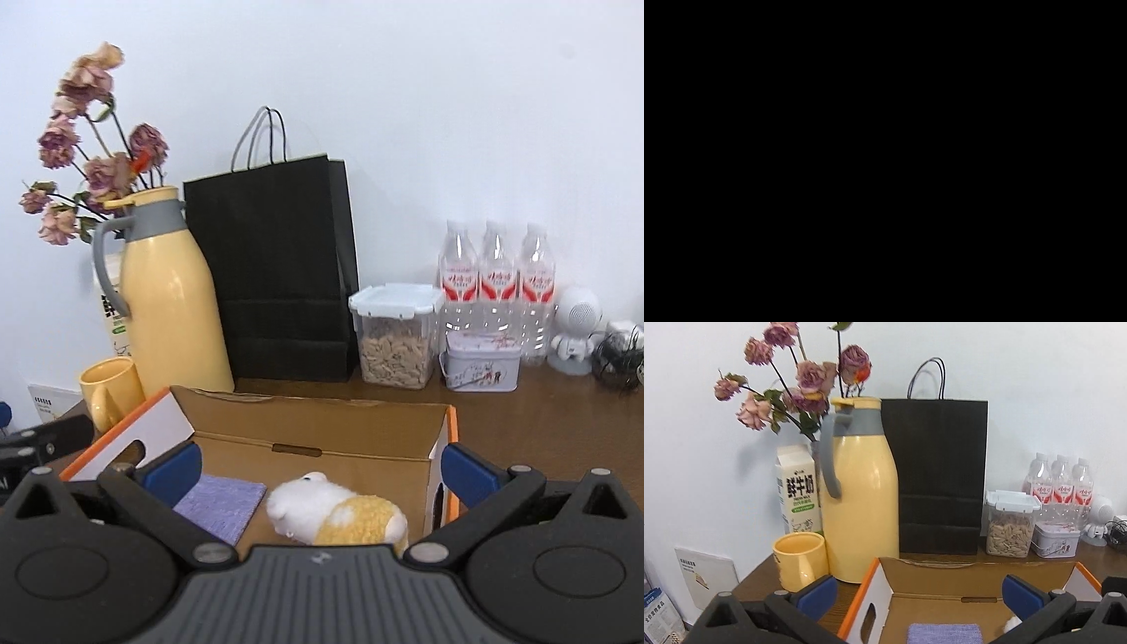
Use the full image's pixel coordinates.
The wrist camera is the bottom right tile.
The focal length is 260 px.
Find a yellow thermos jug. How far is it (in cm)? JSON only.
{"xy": [860, 503], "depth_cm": 39.6}
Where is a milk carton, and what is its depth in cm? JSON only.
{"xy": [797, 492], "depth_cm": 47.7}
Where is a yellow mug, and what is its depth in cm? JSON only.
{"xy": [799, 565], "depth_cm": 35.6}
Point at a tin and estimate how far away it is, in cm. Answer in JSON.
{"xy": [1055, 542], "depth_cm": 52.2}
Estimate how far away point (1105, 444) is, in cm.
57.3
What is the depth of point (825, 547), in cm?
42.5
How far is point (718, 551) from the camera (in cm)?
74.3
